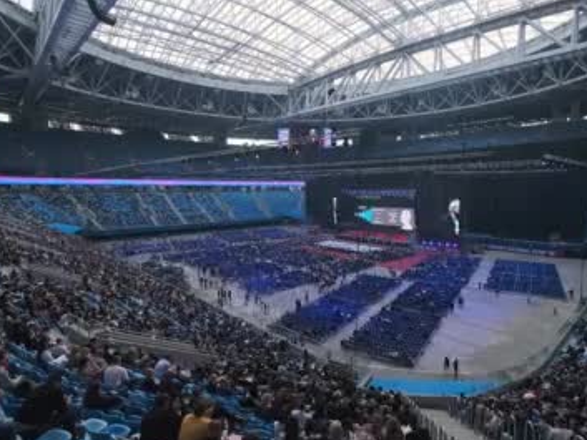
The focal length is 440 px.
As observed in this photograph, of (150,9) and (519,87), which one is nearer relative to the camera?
(150,9)

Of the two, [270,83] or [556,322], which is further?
[270,83]

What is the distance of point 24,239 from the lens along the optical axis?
26.7 m

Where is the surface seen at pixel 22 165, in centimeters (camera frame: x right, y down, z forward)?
(-2611, -528, 4541)

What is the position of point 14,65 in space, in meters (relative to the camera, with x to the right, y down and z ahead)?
(-18.88, -10.51, 32.06)

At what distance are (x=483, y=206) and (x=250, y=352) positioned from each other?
31.8 meters

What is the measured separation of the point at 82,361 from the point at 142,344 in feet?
17.5

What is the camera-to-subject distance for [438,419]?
38.3 ft

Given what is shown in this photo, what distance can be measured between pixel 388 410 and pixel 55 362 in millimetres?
5817

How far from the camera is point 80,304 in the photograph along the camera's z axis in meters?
15.1

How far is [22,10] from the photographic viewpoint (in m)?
23.8

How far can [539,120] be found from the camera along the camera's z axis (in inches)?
1680

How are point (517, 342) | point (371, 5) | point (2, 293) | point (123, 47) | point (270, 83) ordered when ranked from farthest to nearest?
point (270, 83) → point (123, 47) → point (371, 5) → point (517, 342) → point (2, 293)

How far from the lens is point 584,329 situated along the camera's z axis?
18025 millimetres

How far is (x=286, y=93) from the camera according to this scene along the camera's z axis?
43699mm

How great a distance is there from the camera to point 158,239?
46062 mm

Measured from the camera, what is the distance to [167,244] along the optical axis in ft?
142

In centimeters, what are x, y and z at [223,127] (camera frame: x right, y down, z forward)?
(-859, -1169, 5697)

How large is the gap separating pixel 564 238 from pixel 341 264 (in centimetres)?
1941

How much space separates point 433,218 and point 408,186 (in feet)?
13.7

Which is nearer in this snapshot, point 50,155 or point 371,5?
point 371,5

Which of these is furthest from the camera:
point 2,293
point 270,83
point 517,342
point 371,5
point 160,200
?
point 160,200

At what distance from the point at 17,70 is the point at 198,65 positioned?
14999 mm
